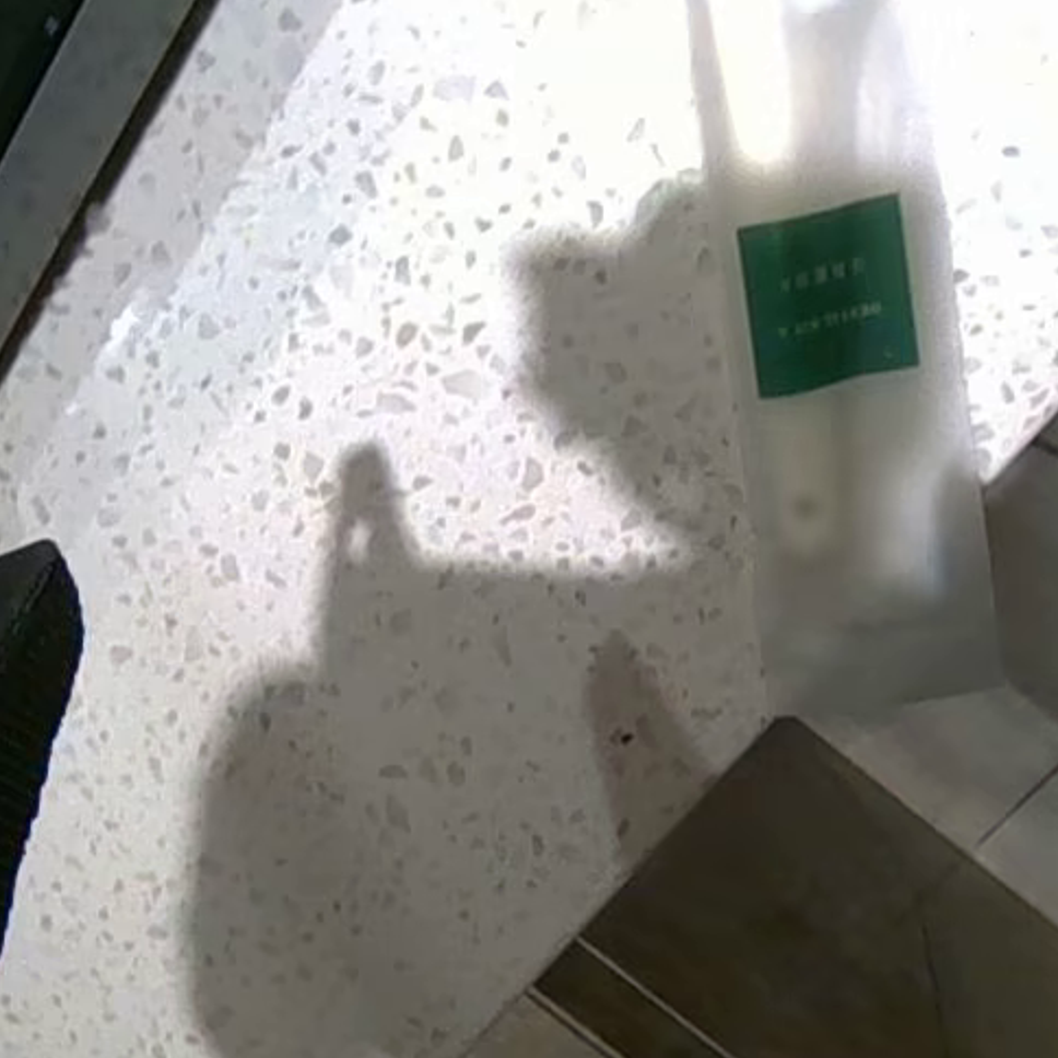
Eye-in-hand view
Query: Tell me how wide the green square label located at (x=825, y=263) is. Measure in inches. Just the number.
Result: 1.0
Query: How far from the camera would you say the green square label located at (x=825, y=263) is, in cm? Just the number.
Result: 23.0
